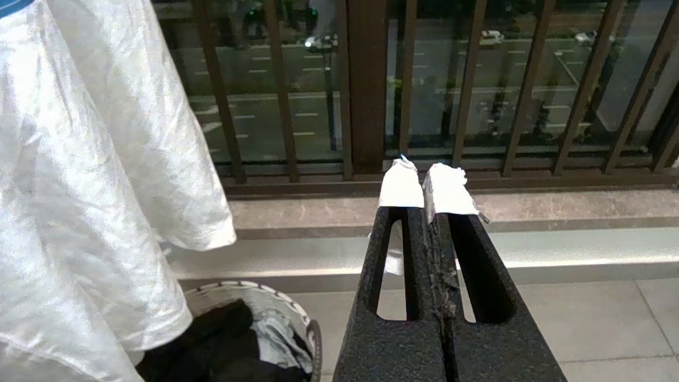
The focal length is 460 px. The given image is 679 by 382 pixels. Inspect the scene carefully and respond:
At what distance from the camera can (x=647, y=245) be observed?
1.089m

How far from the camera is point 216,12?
2.900 ft

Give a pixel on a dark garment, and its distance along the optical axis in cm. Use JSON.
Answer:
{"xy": [224, 373], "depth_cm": 80.0}

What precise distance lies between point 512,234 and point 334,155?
1.536ft

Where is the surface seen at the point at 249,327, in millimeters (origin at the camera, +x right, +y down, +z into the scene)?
(-169, 260, 905)

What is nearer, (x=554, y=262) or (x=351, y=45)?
(x=351, y=45)

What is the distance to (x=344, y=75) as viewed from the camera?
0.939 metres

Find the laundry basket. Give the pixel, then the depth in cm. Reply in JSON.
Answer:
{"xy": [303, 322], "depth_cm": 81.9}

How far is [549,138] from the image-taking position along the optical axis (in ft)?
3.420

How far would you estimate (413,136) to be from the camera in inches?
41.39

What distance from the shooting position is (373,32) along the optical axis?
87.7 cm

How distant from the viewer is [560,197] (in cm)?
105.4

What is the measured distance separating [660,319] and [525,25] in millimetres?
807

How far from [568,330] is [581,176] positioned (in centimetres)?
38.0

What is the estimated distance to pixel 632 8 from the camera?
83.1 centimetres

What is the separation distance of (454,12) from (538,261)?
665mm

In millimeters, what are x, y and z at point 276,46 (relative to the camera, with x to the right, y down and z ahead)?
(-121, -282, 924)
